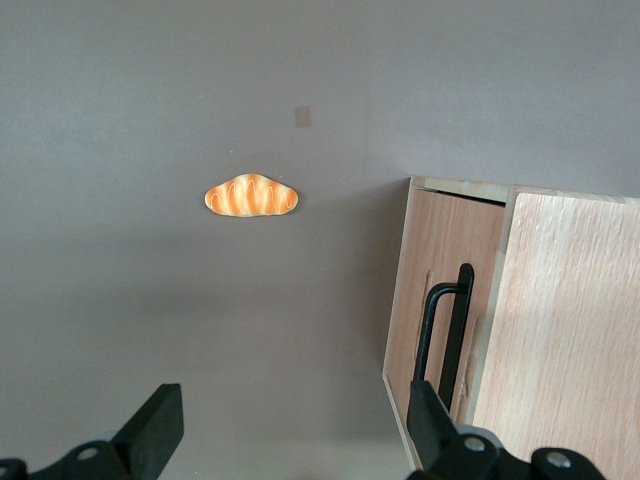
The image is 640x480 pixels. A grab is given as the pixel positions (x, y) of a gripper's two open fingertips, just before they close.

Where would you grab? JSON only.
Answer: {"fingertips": [[252, 167], [253, 221]]}

